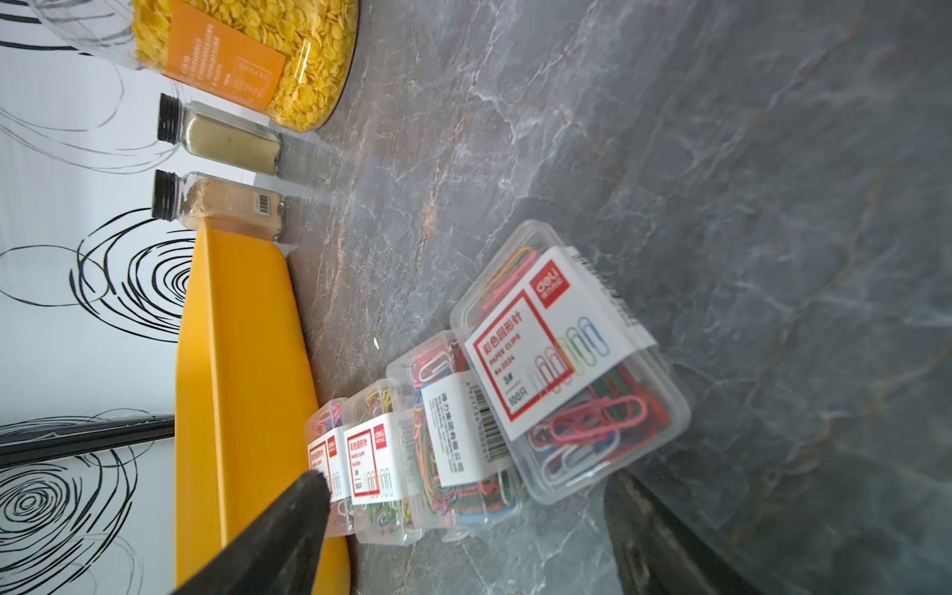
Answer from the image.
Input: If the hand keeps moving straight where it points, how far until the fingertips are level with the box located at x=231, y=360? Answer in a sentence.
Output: The approach depth from the fingertips to the box located at x=231, y=360 is about 12.6 cm.
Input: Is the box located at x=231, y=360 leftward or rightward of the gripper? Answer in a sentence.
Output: Relative to the end effector, the box located at x=231, y=360 falls on the left.
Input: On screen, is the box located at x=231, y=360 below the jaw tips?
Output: No.
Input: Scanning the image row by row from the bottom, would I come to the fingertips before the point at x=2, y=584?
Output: No.
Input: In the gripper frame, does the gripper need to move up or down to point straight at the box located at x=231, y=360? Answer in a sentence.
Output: To aim directly at the box located at x=231, y=360, the end effector must shift, in its own frame, down.
